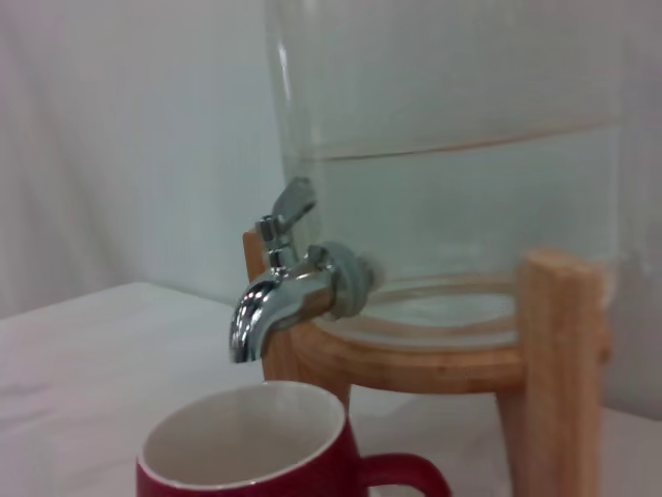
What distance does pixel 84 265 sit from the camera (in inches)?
39.25

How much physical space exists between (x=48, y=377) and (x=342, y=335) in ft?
1.34

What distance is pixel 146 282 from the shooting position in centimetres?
87.6

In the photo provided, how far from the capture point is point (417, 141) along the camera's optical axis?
24.3cm

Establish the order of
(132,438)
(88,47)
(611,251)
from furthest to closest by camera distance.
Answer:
(88,47), (132,438), (611,251)

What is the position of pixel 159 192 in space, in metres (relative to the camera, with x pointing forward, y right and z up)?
(0.769, -0.219, 0.073)

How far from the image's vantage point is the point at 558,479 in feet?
0.77

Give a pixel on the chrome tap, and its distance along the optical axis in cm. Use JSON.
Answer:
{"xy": [283, 289], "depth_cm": 25.0}

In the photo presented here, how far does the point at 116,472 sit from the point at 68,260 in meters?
0.71

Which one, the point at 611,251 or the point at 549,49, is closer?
the point at 549,49

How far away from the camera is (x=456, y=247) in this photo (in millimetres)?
254

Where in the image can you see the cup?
[253, 445]

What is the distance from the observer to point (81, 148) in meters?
0.89

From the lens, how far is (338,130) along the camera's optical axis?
0.25m

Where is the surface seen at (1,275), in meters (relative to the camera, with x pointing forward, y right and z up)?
(1.161, -0.618, -0.045)

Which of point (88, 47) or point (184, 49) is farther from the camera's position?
point (88, 47)

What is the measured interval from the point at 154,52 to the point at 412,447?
50.8 centimetres

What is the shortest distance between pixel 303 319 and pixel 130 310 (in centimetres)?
56.6

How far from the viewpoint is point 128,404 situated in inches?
19.83
